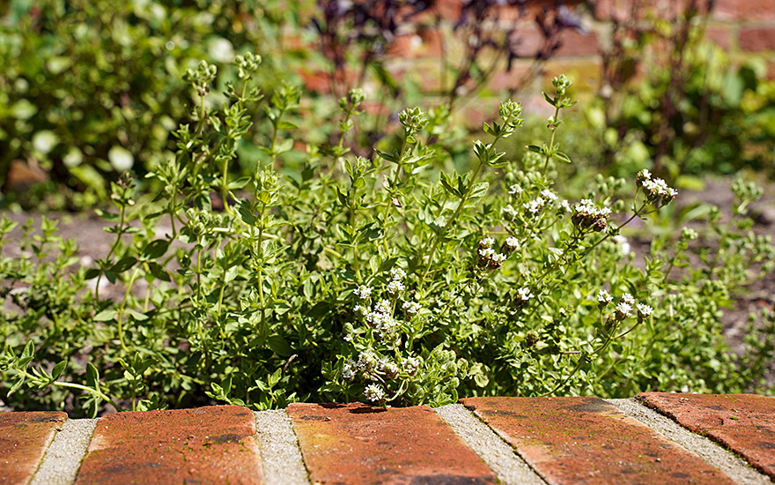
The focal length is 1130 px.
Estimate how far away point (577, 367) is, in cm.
126.7
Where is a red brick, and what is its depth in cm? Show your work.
Location: (565, 42)
Endpoints: (510, 41), (599, 45)
Apparent size = √((599 − 510)² + (45 − 41)²) = 89 px
Physical size ≈ 21.0 cm
Depth = focal length × physical size ÷ apparent size = 1130 × 21.0 ÷ 89 = 266.6 cm
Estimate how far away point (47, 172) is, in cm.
226.0
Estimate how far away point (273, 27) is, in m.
2.35
